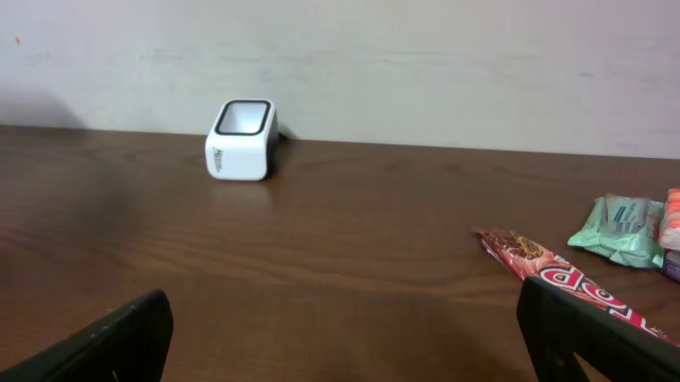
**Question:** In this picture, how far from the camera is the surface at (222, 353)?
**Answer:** It's roughly 26.7 cm from the lens.

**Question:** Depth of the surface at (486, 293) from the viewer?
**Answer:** Roughly 31.8 cm.

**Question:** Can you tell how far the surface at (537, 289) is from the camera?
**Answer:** Roughly 8.6 cm from the viewpoint.

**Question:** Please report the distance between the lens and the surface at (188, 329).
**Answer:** 28.7 cm or so.

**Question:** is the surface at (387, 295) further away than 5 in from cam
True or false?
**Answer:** true

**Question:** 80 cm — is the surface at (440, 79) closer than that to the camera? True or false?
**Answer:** true

